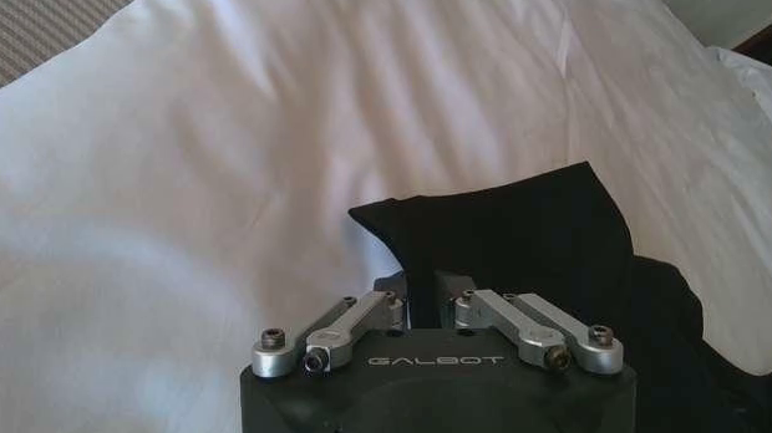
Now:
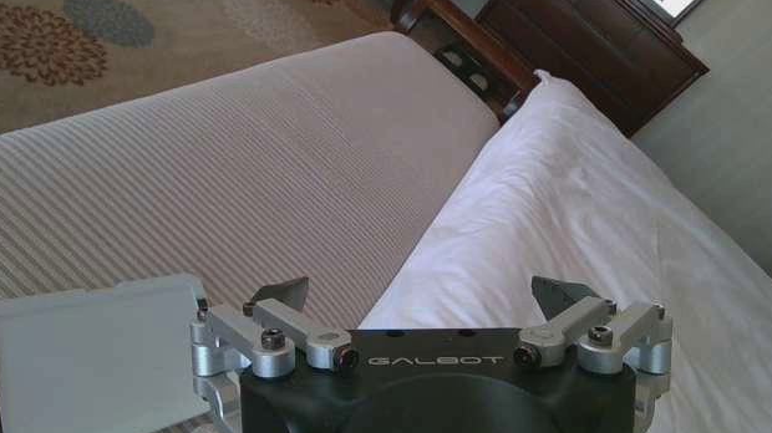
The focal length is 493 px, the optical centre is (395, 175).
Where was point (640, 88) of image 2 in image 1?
out of view
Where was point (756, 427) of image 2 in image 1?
[660, 133]
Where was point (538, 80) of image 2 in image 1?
out of view
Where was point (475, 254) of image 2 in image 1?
out of view
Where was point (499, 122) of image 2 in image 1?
out of view
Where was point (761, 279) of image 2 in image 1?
[676, 24]
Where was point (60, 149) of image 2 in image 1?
out of view
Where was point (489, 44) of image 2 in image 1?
out of view
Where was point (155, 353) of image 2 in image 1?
out of view
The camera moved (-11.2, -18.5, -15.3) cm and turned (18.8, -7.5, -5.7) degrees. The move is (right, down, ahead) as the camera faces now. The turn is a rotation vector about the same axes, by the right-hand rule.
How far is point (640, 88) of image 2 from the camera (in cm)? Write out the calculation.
Same point in image 1: out of view, so can't triangulate
Estimated depth ≈ 274.7 cm
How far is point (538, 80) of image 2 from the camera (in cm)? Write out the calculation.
Same point in image 1: out of view, so can't triangulate
Estimated depth ≈ 151.1 cm
